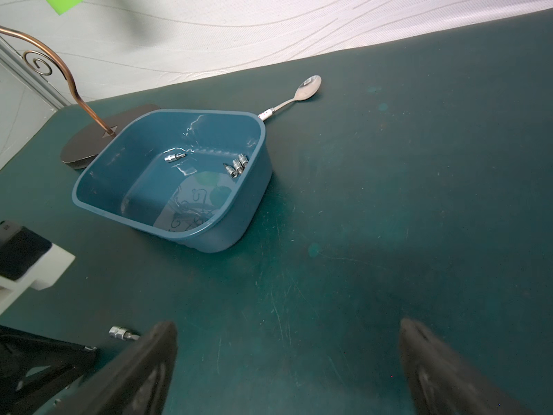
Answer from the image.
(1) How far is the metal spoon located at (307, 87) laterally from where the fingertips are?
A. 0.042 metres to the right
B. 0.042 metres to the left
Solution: A
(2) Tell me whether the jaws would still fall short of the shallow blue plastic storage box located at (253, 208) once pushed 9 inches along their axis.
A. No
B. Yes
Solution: A
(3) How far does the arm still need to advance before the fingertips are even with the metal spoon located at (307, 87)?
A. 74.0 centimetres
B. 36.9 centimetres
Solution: B
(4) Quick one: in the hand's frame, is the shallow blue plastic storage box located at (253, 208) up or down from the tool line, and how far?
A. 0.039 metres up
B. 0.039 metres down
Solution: B
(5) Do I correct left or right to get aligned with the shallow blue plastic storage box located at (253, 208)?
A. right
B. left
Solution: B
